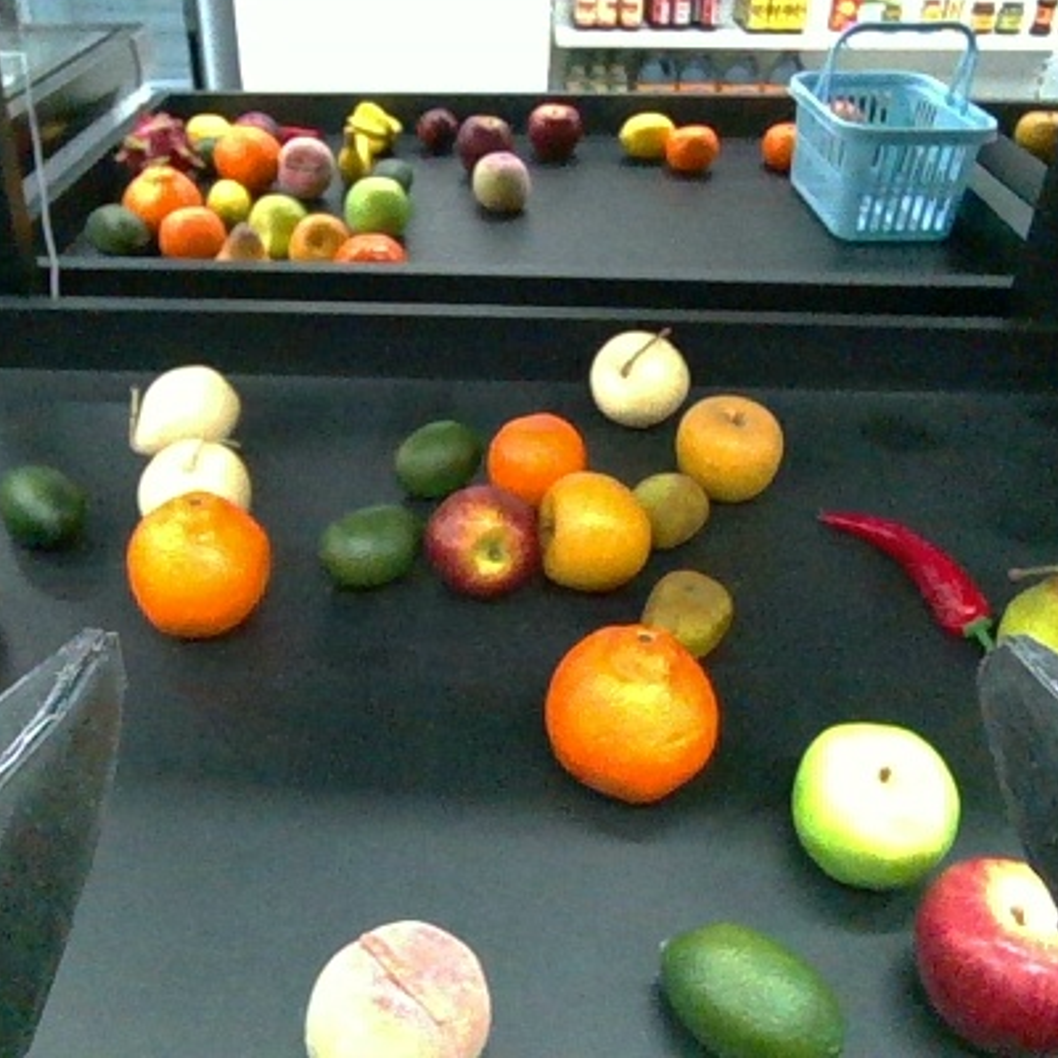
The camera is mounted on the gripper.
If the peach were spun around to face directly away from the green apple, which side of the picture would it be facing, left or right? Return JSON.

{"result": "left"}

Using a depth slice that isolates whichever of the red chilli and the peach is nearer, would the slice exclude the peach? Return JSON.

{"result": "no"}

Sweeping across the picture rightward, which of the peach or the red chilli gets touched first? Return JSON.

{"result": "the peach"}

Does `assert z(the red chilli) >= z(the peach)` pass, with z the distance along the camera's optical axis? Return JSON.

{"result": "yes"}

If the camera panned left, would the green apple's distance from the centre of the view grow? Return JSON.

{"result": "yes"}

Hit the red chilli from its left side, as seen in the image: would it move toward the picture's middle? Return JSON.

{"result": "no"}

